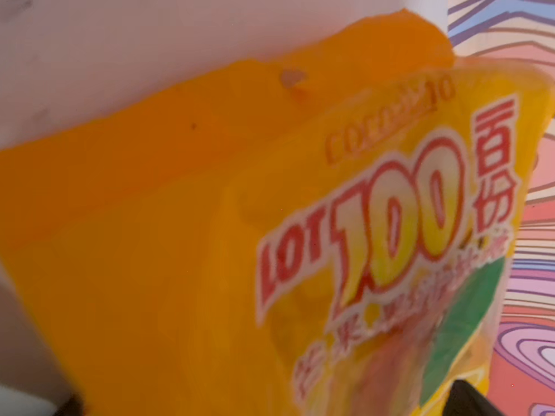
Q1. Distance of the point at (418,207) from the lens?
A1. approx. 8.1 centimetres

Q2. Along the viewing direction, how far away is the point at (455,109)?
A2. approx. 8.3 centimetres

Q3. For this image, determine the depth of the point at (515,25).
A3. approx. 22.7 centimetres

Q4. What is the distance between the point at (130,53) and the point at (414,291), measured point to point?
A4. approx. 8.0 centimetres

